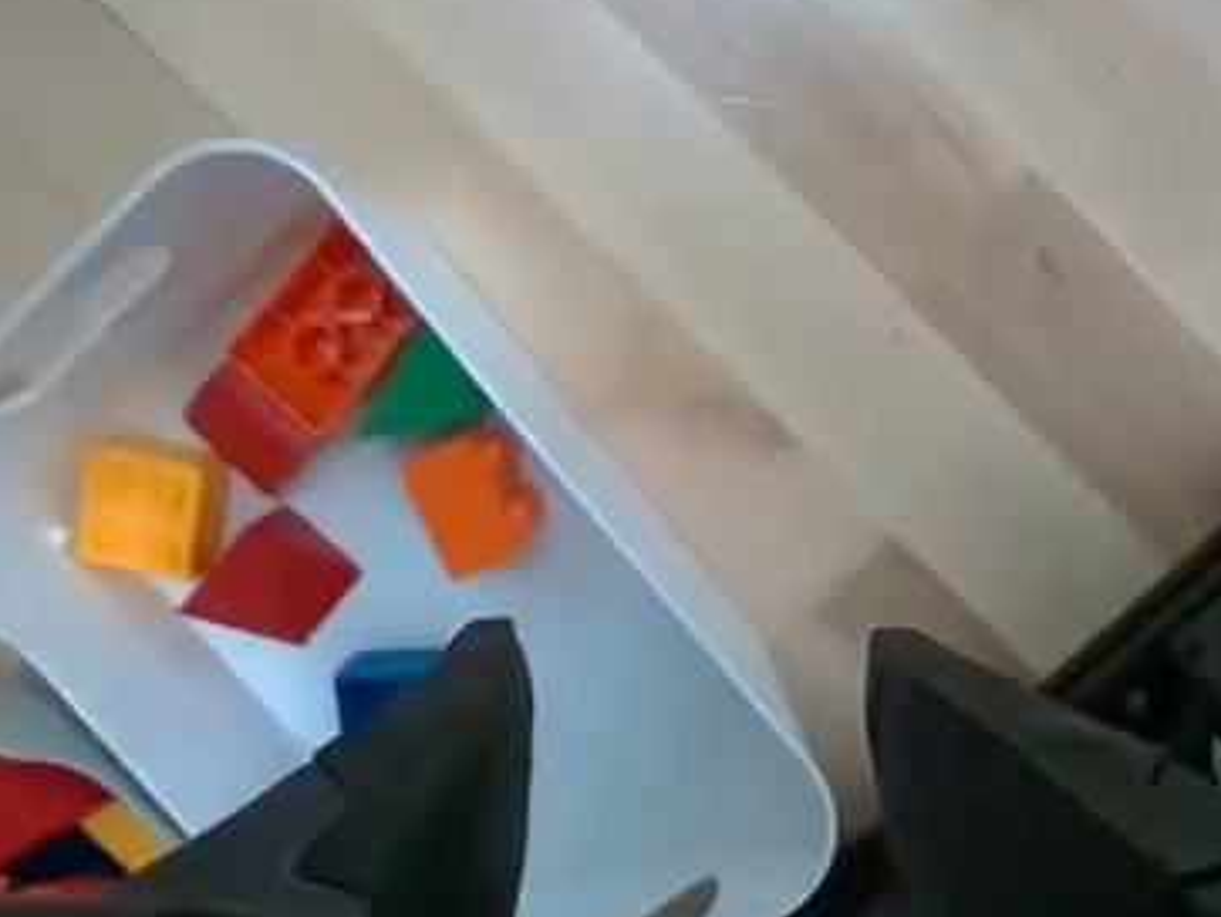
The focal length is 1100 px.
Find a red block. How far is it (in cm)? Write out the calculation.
Location: (285, 574)
Endpoints: (239, 630), (317, 532)
Apparent span = √((317 − 239)² + (630 − 532)²) = 125 px
Real span ≈ 3.5 cm
Depth = focal length × real span / apparent span = 1100 × 3.5 / 125 = 30.8 cm
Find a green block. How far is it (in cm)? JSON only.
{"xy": [426, 402], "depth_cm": 26.8}
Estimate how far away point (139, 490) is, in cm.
28.8
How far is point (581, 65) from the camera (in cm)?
27.7
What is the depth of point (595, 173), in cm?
28.2
